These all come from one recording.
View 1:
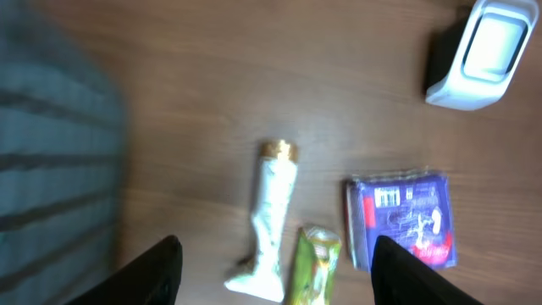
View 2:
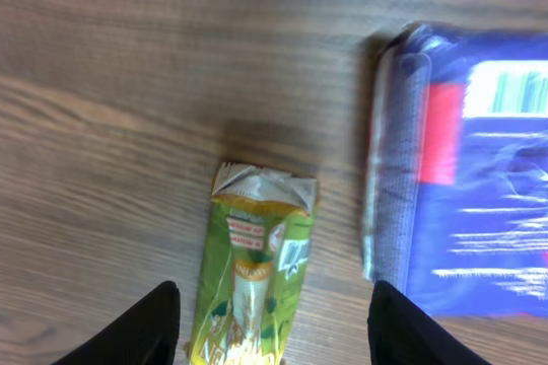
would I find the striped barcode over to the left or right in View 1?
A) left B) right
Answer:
B
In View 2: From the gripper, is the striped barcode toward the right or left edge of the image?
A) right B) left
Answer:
A
